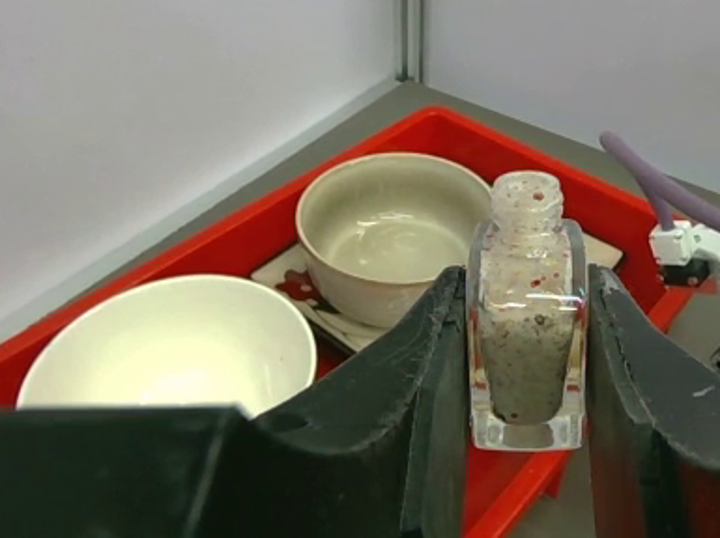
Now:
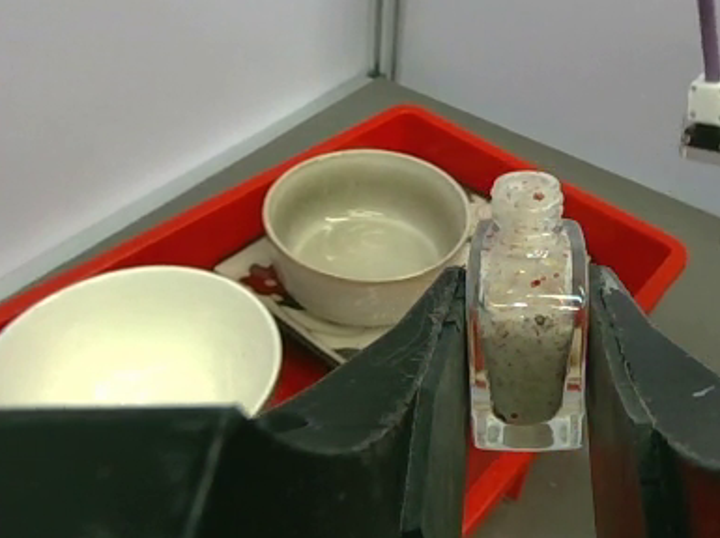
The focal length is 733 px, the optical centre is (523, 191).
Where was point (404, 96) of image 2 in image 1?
[433, 98]
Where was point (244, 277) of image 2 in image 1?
[279, 283]
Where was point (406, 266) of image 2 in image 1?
[439, 266]
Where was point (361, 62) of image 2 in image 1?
[389, 66]
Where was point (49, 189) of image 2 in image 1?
[91, 204]
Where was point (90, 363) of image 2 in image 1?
[134, 371]
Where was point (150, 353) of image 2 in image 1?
[191, 361]
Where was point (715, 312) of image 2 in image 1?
out of view
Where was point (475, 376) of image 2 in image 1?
moved
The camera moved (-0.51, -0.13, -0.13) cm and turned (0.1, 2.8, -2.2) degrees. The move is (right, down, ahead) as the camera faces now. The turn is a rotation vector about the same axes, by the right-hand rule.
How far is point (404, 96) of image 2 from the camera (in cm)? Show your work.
In image 1: (433, 98)
Lens distortion: small
With the camera's turn undone = (433, 98) rotated by (-0.1, -2.8, 2.2) degrees = (400, 95)
Disparity in x = 400 - 404 = -4 px, too small to triangulate
Depth by eye ≈ 86.6 cm
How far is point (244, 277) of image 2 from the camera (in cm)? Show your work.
In image 1: (279, 283)
Lens distortion: small
With the camera's turn undone = (279, 283) rotated by (-0.1, -2.8, 2.2) degrees = (235, 276)
Disparity in x = 235 - 244 = -9 px, too small to triangulate
Depth by eye ≈ 52.2 cm
